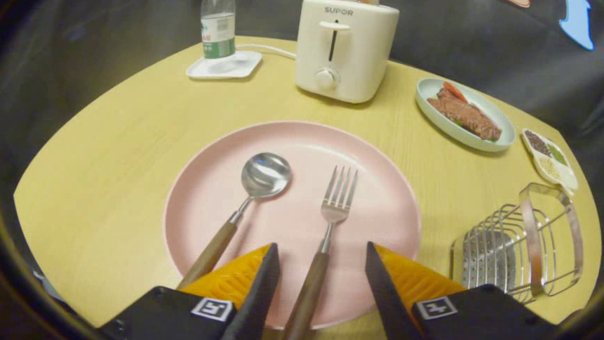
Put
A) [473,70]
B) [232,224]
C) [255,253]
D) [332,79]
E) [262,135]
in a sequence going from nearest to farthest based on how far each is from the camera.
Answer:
[255,253] → [232,224] → [262,135] → [332,79] → [473,70]

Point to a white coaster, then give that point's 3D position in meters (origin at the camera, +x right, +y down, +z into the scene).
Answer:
(224,65), at (-0.152, -0.218, 0.371)

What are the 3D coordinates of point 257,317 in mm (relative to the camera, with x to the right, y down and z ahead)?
(-23, 80, 86)

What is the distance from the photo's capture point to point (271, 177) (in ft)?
0.696

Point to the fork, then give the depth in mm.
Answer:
(320, 257), 154 mm

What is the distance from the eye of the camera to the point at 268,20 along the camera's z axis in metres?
0.571

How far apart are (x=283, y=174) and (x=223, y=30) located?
316mm

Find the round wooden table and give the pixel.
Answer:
[106,176]

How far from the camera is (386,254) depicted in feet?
0.409

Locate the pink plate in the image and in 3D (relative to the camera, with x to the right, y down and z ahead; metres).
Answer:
[295,141], at (-0.007, -0.035, 0.248)

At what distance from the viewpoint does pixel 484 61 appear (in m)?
0.404

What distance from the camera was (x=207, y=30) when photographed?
303mm

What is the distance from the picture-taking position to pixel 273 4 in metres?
0.518

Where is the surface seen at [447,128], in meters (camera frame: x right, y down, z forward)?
(0.201, -0.064, 0.270)

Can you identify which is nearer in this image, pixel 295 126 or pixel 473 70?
pixel 295 126

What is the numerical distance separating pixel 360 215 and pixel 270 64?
37.3cm

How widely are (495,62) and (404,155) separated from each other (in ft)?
1.703

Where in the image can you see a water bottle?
(218, 16)

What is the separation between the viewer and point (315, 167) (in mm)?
232

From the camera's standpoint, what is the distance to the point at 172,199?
0.564 ft

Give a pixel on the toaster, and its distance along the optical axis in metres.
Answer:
(344, 49), 0.247 metres

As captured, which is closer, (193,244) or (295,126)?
(193,244)

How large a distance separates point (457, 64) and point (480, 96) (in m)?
0.210
